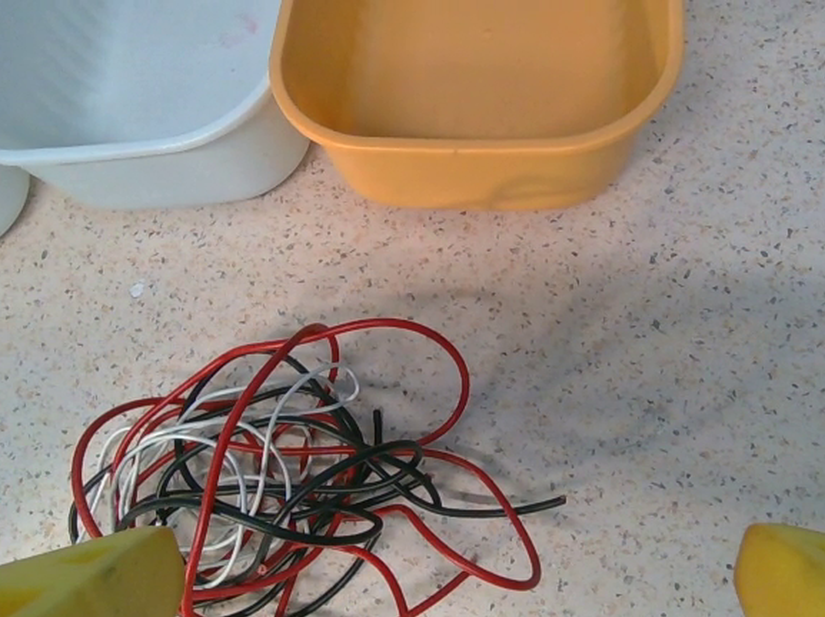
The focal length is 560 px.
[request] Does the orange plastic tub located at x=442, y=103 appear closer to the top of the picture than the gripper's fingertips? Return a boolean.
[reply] True.
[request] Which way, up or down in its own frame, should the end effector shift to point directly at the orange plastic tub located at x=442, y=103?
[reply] Shift up.
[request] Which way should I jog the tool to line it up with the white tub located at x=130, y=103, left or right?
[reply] left
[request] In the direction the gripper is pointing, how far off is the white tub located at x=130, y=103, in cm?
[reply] About 28.0 centimeters, forward only.
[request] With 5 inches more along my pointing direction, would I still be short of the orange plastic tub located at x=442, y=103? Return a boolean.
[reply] True
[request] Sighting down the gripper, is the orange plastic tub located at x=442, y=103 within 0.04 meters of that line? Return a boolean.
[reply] False
